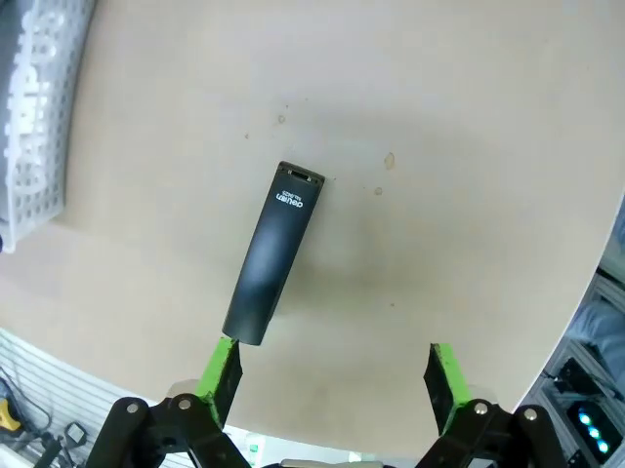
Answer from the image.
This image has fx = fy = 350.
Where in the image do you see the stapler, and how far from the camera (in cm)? (272, 249), 22.7 centimeters
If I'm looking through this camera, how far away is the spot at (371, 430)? Estimated at 32.7 centimeters.
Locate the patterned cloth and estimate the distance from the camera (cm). I'd need a view that shows the patterned cloth, and this one doesn't.
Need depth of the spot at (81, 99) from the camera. Its depth is about 23.7 centimeters.
